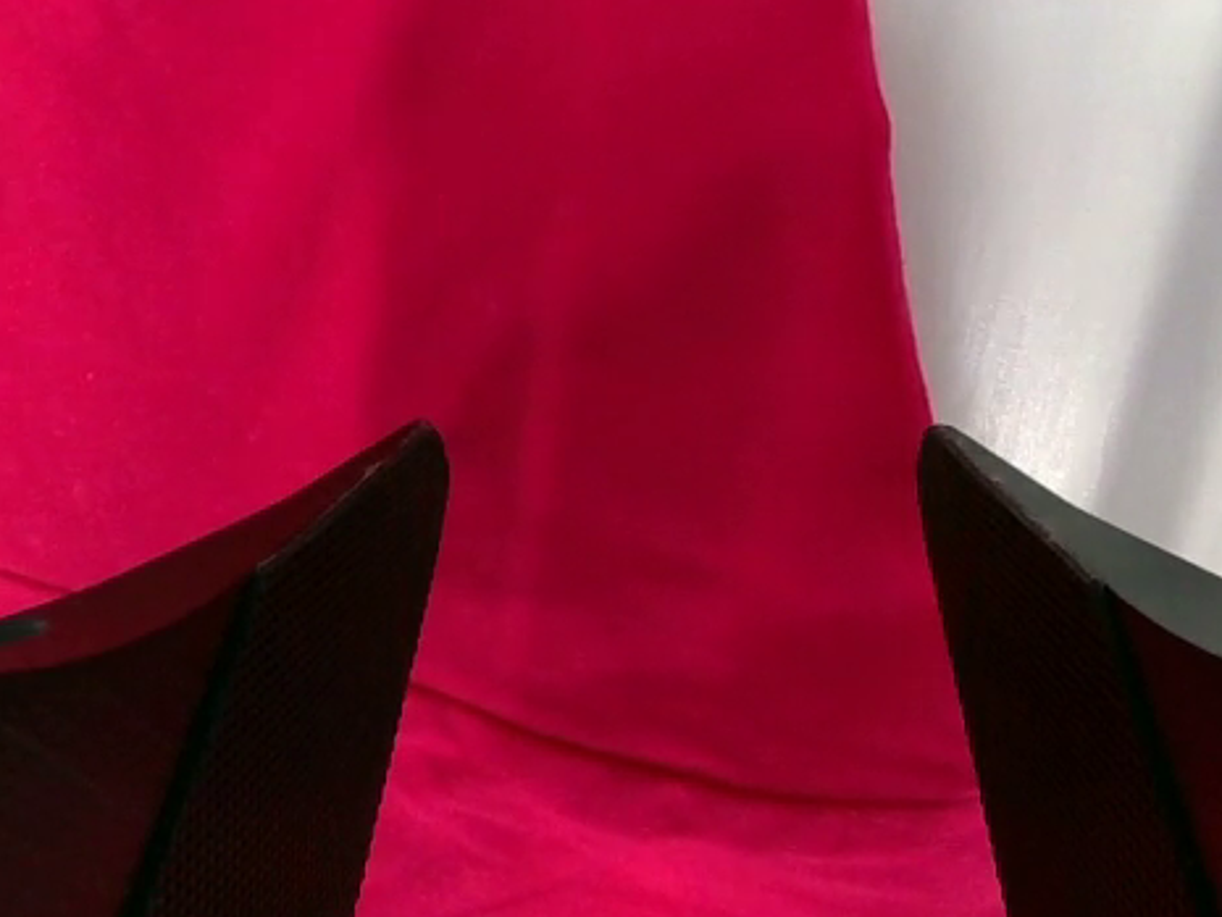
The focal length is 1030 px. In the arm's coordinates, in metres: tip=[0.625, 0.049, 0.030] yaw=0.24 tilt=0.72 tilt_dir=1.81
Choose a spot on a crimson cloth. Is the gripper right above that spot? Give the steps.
Crimson cloth: at (342, 69)
Where the gripper would land: (676, 430)
Error right in the picture ≈ -0.048 m
Error up in the picture ≈ 0.053 m
Picture right, in the arm's axes = (cos(yaw), sin(yaw)) = (cos(0.24), sin(0.24)) = (0.971, 0.238)
Picture up, in the arm's axes = (-sin(yaw), cos(yaw)) = (-0.238, 0.971)
Move = error right × picture right + error up × picture up = -0.048 × (0.971, 0.238) + 0.053 × (-0.238, 0.971) = (-0.059, 0.040) m
New position = tip + move = (0.625, 0.049) + (-0.059, 0.040) = (0.566, 0.089) m
Length of the move = √((-0.059)² + 0.040²) = 0.071 m
Lined up (within 0.02 m)? 0.071 ≥ 0.02, so no
